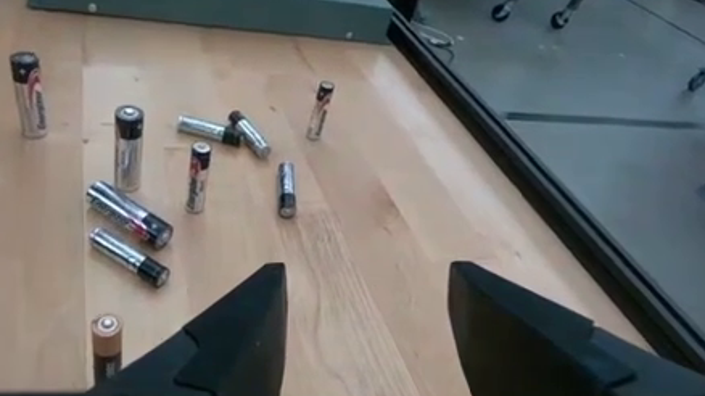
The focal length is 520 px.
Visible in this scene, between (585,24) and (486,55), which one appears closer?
(486,55)

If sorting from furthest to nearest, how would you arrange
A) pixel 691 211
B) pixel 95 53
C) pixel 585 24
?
pixel 585 24, pixel 691 211, pixel 95 53

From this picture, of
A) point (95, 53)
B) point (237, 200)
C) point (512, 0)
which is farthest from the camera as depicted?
point (512, 0)

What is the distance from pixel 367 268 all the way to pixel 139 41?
10.78 inches

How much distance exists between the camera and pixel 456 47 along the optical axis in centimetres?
294.7

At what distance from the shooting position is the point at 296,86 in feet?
1.409

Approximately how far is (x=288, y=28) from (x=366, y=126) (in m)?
0.148

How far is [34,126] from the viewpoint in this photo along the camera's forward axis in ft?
0.956

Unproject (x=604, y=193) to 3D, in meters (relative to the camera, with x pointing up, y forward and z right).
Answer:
(0.016, 2.167, 1.006)

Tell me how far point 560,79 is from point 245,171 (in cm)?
302.2

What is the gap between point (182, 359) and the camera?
65mm

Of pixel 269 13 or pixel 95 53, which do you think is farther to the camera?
pixel 269 13

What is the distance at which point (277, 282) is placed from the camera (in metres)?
0.095

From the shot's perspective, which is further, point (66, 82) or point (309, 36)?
point (309, 36)

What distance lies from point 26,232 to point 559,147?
94.04 inches

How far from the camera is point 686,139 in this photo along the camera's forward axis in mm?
2851

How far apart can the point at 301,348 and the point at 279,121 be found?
19.0 centimetres

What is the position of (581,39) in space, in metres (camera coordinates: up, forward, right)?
(1.094, 3.701, 1.574)

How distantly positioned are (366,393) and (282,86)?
0.873 feet

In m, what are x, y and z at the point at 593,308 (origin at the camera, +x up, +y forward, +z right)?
(-0.067, 0.326, 0.144)

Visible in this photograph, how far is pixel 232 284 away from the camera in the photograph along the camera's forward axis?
0.852 feet

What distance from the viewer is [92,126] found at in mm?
319

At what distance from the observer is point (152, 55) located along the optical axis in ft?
1.321
